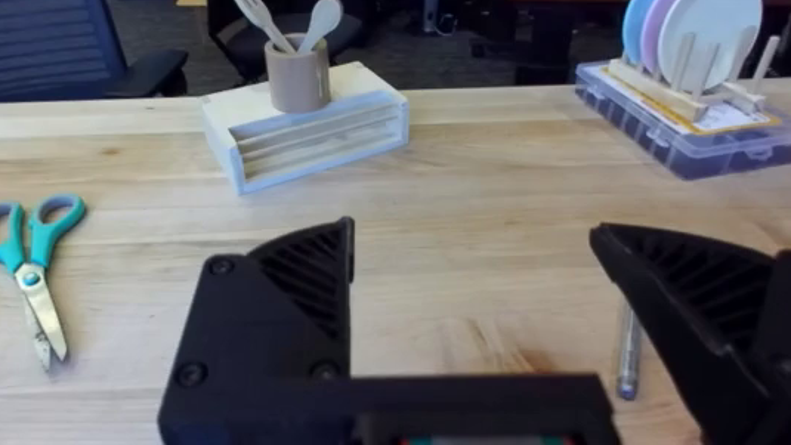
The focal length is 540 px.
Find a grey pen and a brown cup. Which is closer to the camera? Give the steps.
Grey pen: pixel (630, 346), depth ≈ 33.5 cm
Brown cup: pixel (297, 73), depth ≈ 48.3 cm
Comparison: 33.5 < 48.3
Answer: grey pen
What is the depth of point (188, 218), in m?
0.439
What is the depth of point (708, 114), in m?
0.506
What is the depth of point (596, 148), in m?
0.509
